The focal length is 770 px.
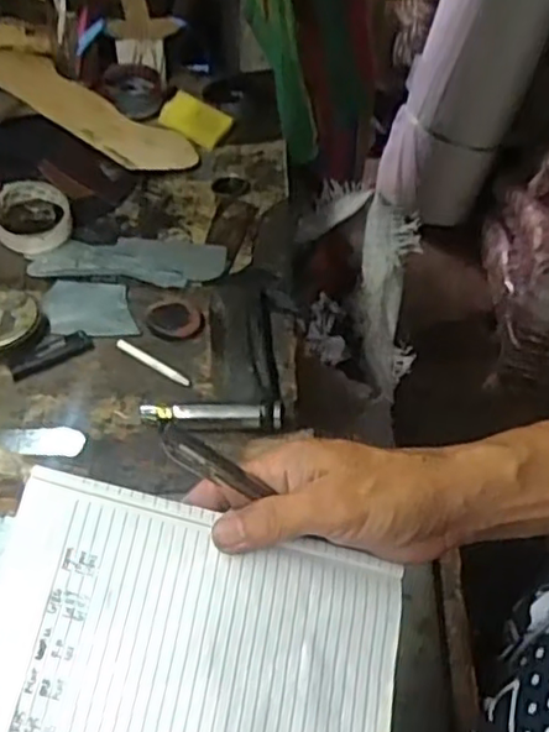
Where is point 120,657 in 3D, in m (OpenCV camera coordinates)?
(-0.070, 0.133, 0.337)

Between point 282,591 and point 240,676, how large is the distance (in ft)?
0.15

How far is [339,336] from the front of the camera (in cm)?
112.9

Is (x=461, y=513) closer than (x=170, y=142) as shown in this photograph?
Yes

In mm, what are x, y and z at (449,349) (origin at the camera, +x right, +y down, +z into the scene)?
(427, -38, 1900)

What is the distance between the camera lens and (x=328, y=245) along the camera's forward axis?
1.23m

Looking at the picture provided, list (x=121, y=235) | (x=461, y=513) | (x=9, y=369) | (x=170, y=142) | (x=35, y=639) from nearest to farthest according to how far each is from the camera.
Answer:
(x=35, y=639) → (x=461, y=513) → (x=9, y=369) → (x=121, y=235) → (x=170, y=142)

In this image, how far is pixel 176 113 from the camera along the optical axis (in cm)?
100.3

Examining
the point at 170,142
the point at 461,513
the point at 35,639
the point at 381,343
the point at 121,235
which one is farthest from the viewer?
the point at 381,343

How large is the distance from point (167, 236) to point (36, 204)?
157mm

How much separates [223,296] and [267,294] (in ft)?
0.15

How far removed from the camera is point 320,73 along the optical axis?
995 millimetres

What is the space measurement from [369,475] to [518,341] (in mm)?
1417

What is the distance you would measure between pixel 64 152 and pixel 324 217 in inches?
14.20

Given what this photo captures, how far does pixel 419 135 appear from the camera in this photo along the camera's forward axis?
6.935ft

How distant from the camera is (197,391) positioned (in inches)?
27.26

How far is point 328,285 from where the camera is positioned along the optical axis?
4.137ft

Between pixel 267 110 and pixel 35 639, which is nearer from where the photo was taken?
pixel 35 639

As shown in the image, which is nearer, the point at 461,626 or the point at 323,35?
the point at 461,626

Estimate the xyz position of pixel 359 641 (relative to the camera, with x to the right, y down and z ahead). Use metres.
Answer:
(0.042, 0.137, 0.374)

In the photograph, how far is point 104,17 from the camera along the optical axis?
1.02 meters

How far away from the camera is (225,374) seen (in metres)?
0.69

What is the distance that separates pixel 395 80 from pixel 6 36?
1.66m
